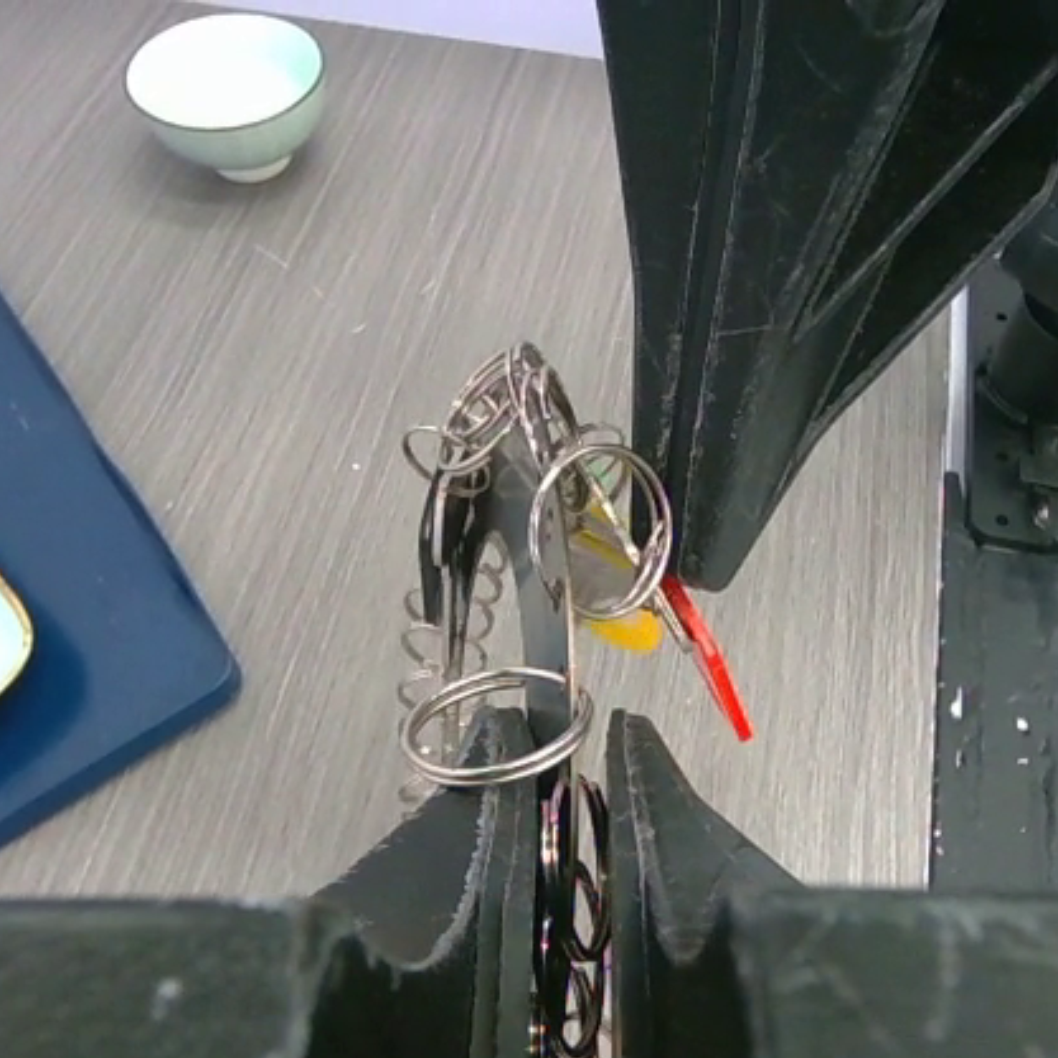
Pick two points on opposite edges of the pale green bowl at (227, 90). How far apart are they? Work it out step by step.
True span ≈ 11.2 cm
Edge pixels: (145, 44), (313, 128)
Apparent span = √((313 − 145)² + (128 − 44)²) = 188 px
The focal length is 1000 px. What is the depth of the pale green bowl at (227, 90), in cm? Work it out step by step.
Distance from the camera = focal length × true span / apparent span = 1000 × 11.2 / 188 = 59.6 cm
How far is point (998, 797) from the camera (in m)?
0.411
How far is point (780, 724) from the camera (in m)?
0.426
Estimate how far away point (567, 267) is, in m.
0.564
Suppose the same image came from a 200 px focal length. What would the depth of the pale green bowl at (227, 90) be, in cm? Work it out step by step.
Distance from the camera = focal length × true span / apparent span = 200 × 11.2 / 188 = 11.9 cm
